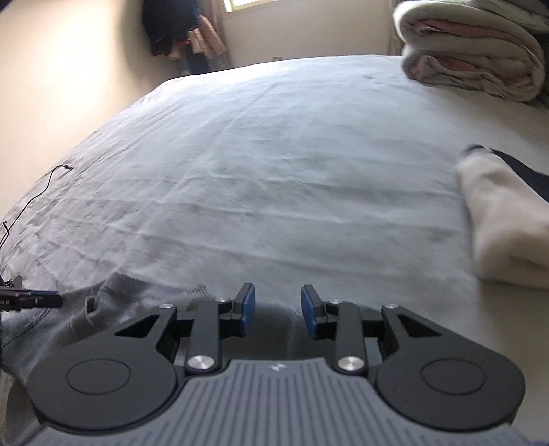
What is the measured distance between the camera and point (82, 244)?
0.318 meters

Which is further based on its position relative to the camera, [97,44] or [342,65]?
[97,44]

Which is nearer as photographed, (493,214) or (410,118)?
(493,214)

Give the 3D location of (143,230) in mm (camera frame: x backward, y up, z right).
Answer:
(-302, -4, -174)

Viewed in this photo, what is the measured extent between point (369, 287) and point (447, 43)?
0.709 metres

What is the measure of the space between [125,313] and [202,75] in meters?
1.439

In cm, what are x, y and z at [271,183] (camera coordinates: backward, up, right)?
(-31.4, 5.5, -0.7)

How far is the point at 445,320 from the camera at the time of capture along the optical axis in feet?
0.491

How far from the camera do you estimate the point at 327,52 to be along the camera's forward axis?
5.667 feet

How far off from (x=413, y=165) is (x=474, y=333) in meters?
0.218

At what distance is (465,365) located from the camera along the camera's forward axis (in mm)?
45

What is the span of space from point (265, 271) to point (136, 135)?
690 millimetres

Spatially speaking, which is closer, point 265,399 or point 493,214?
point 265,399

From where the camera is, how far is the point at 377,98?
471 millimetres

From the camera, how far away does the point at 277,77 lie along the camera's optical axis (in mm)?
767

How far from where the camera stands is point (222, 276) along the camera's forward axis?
22.6 cm

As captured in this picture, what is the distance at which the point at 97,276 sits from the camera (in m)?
0.258

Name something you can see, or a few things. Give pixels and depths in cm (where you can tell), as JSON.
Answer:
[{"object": "thin cable", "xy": [38, 196]}, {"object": "sweater", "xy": [113, 305], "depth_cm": 21.4}]
